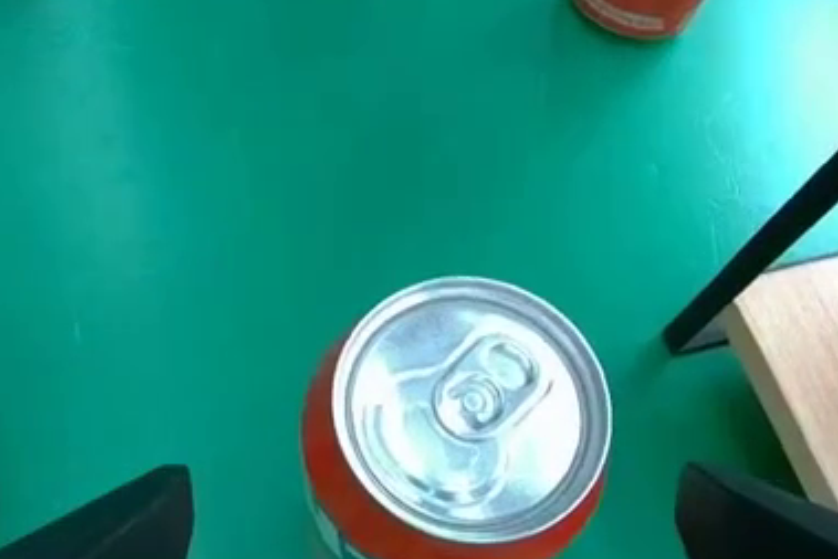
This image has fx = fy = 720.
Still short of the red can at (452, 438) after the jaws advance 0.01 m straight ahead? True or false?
true
